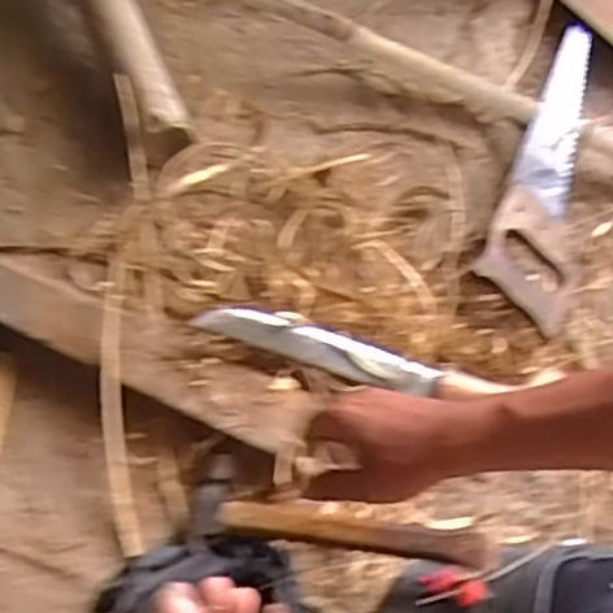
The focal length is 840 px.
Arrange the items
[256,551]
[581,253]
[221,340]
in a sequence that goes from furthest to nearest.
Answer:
[581,253]
[221,340]
[256,551]

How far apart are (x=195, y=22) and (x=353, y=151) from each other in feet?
0.870

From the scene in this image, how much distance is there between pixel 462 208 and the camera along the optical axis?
840mm

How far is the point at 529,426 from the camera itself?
489 mm

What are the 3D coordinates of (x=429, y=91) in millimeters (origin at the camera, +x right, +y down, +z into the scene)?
(135, -237, 897)

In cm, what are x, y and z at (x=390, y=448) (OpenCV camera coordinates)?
(5.5, 9.1, 55.0)

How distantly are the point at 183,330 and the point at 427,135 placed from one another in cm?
32.8

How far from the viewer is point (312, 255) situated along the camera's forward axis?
31.99 inches

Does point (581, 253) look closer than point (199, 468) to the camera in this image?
No

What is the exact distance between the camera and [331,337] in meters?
0.762

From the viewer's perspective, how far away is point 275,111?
0.896 m

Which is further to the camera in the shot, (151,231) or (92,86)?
(92,86)

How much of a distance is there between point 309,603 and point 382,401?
228mm

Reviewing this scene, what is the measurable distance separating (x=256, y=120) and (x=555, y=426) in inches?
20.45

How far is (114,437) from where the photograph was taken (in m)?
0.744

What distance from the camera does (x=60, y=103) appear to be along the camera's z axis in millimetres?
924

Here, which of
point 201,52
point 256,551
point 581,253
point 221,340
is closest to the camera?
point 256,551

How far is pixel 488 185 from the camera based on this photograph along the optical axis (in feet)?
2.808

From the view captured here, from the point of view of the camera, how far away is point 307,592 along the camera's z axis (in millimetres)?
706

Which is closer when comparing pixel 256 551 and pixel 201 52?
pixel 256 551

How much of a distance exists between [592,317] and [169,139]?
0.459 metres

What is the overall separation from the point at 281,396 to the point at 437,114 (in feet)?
1.178

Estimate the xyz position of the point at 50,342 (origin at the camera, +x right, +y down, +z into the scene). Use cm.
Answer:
(-22.6, 3.0, 76.2)
